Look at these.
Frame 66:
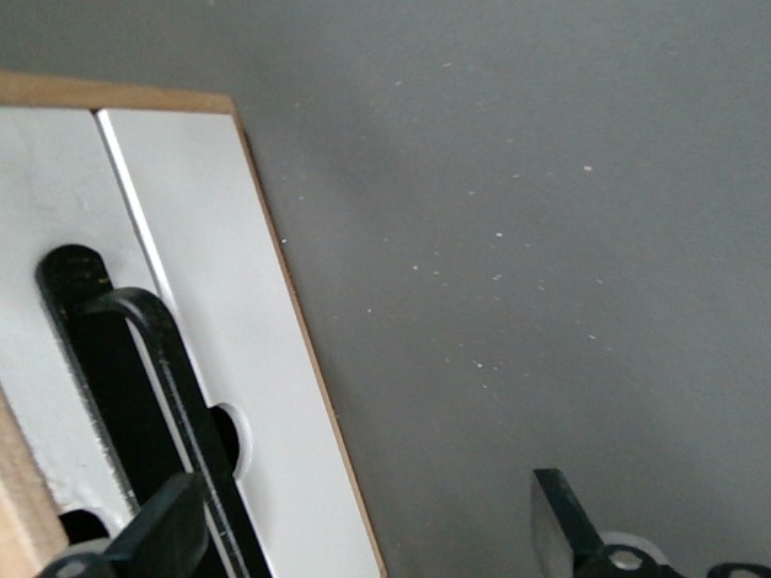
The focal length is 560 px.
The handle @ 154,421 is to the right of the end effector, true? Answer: nope
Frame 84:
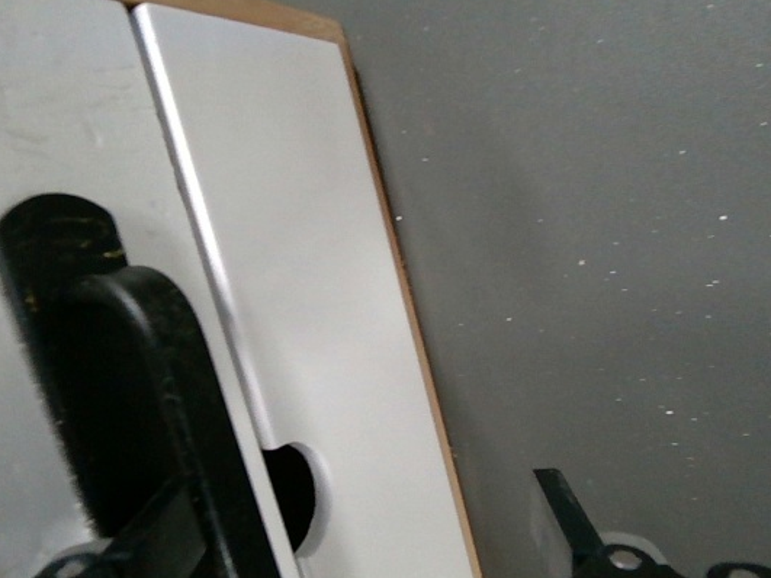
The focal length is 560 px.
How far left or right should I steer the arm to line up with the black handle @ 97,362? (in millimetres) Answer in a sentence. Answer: Relative to the jaws, the side-to-side position of the black handle @ 97,362 is 63 millimeters to the left.
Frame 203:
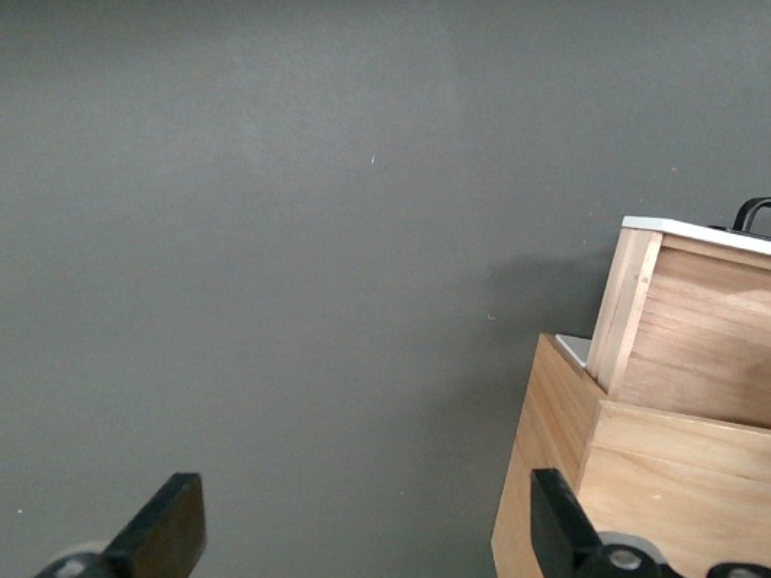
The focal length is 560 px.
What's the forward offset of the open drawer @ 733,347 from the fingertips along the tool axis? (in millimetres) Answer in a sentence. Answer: The axial distance from the jaws to the open drawer @ 733,347 is 302 millimeters.
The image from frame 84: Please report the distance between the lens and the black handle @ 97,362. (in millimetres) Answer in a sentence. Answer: The distance between the lens and the black handle @ 97,362 is 133 millimeters.
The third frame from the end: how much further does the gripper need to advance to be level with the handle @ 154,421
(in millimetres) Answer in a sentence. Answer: The handle @ 154,421 lies ahead of the gripper tips, along the gripper axis, by 63 millimeters.
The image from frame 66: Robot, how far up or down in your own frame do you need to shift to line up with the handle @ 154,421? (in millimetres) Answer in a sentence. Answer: The TCP, moving up or down in the tool frame to center on the handle @ 154,421, needs to go 5 millimeters up.
